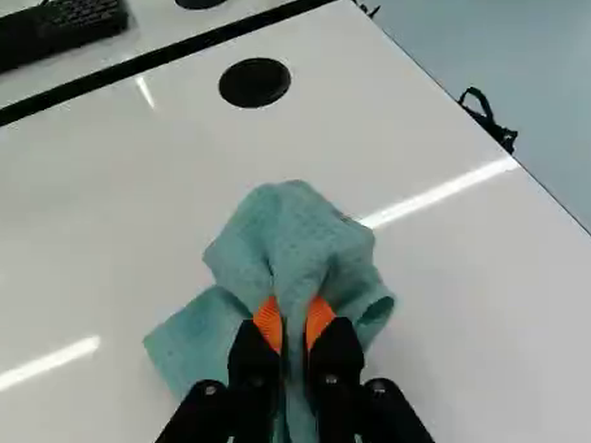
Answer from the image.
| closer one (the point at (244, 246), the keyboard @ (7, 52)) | point at (244, 246) |
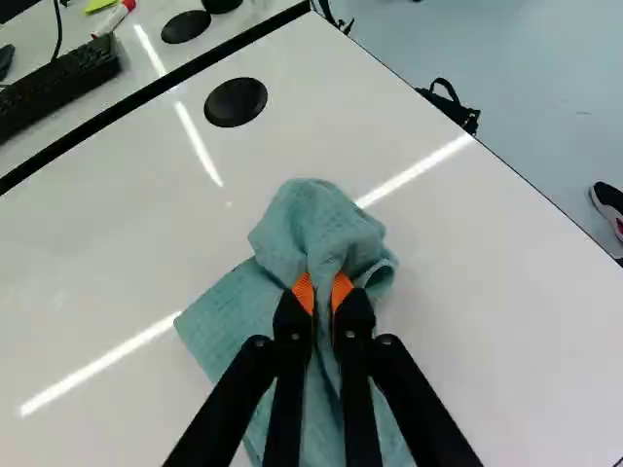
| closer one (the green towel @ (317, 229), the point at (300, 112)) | green towel @ (317, 229) |
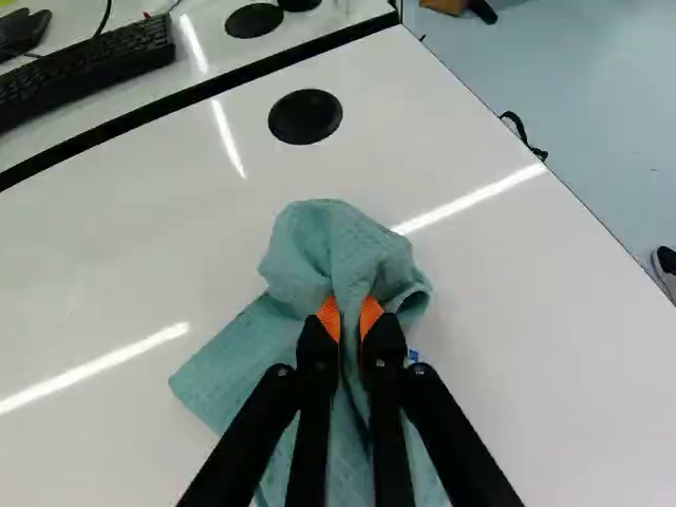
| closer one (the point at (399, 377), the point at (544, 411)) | point at (399, 377) |
